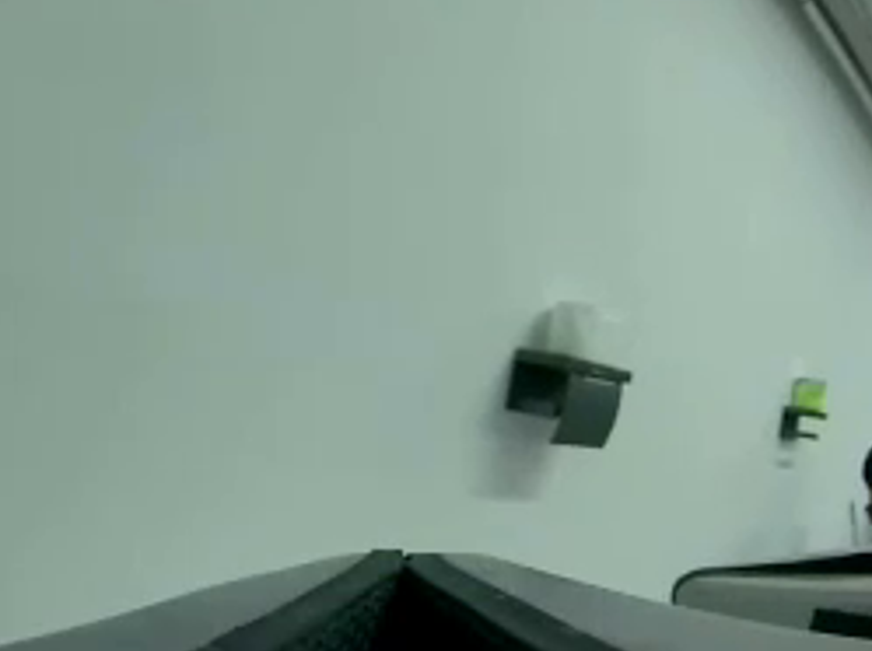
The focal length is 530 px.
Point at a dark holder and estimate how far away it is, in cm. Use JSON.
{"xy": [569, 390], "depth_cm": 74.7}
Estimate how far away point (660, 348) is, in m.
1.034
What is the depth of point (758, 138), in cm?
129.8
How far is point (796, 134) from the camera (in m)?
1.471
